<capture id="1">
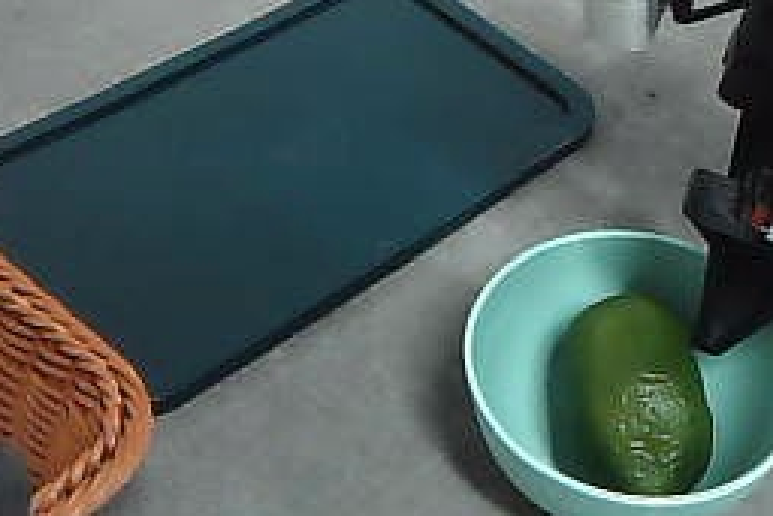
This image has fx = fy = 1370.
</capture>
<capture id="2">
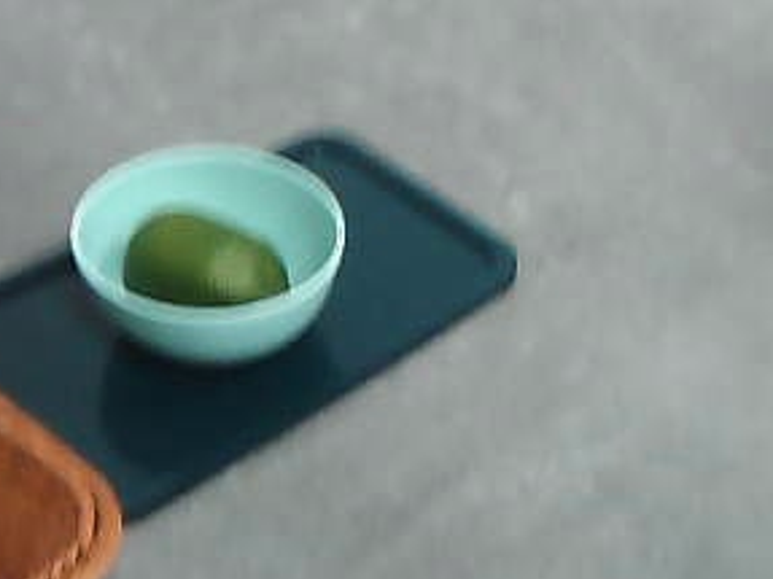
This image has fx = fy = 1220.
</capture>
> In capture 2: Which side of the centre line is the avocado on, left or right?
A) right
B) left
B
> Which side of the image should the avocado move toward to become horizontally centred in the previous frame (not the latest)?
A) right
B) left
B
